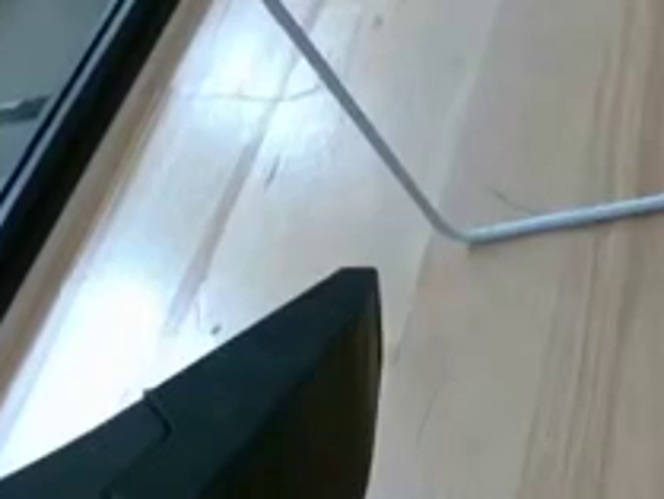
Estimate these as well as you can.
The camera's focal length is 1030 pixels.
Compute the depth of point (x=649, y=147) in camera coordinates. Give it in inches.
11.2 in
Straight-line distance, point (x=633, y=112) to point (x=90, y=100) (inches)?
10.1 in
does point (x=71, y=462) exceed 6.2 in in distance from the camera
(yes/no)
no
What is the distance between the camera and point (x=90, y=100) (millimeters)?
464 mm
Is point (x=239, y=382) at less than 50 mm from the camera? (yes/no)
no
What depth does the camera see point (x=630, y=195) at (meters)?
0.280 m
